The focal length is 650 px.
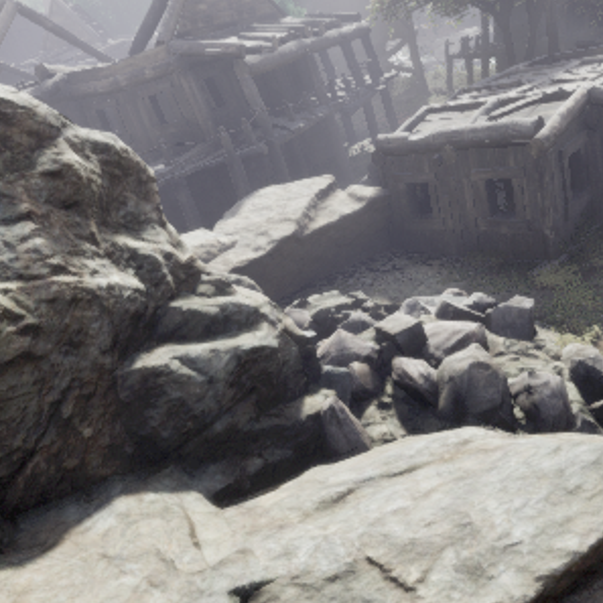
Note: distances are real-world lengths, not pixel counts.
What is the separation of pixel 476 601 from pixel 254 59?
1937 cm

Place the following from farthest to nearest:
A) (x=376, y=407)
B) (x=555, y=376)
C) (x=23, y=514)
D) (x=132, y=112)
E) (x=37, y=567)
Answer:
1. (x=132, y=112)
2. (x=376, y=407)
3. (x=555, y=376)
4. (x=23, y=514)
5. (x=37, y=567)

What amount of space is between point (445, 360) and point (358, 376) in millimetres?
1301

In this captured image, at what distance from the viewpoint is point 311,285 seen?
1644cm

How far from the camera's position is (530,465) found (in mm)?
5846

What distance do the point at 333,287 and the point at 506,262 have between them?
412 centimetres

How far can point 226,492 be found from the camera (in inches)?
290

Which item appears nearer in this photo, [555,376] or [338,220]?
[555,376]

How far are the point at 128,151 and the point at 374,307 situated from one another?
5.57 m

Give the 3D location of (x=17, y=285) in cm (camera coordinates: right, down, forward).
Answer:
(-255, -11, 641)

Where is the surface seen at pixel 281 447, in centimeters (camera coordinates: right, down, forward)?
(-22, 190, 829)

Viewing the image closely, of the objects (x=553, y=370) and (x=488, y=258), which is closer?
(x=553, y=370)

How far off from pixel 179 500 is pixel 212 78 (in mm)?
19023

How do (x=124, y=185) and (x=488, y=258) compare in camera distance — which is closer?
(x=124, y=185)

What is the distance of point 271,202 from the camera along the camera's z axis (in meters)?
17.2

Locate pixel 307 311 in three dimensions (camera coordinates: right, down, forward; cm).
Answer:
(19, 24, 1261)

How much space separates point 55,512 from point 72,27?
1940 inches

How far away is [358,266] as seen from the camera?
16.9m

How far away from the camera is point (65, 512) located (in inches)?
241

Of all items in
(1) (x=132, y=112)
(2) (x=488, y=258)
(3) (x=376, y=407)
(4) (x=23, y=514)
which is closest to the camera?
(4) (x=23, y=514)

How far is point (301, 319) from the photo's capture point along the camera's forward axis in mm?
12263

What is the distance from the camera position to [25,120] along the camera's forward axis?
7.61 m

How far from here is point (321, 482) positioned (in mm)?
6939
